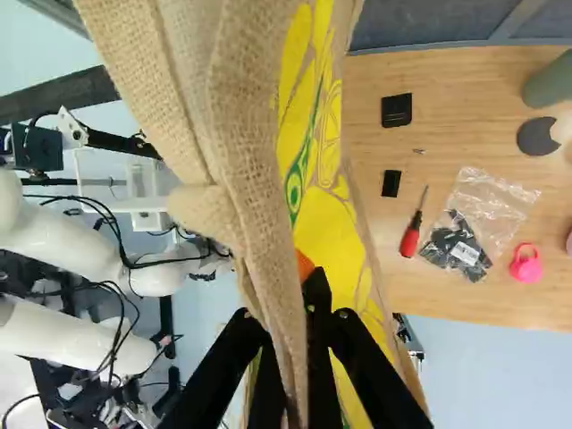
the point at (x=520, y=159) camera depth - 17.3 inches.
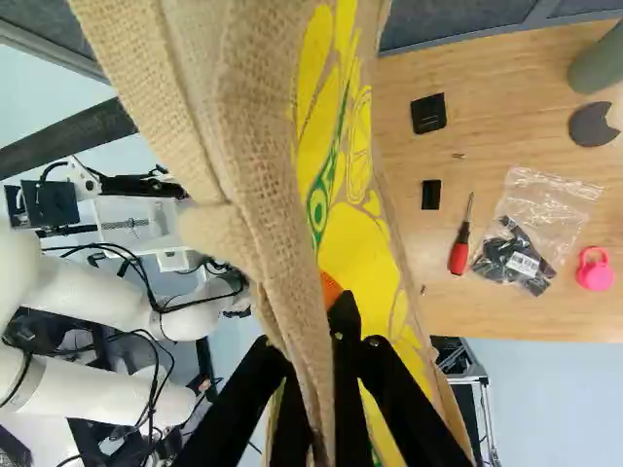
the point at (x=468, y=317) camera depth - 20.5 inches.
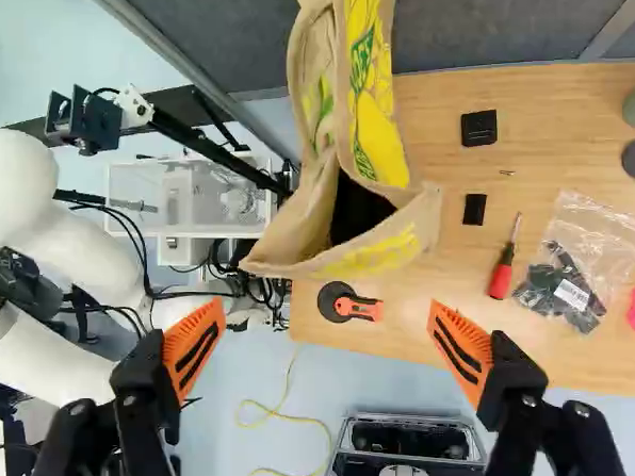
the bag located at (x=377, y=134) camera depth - 17.4 inches.
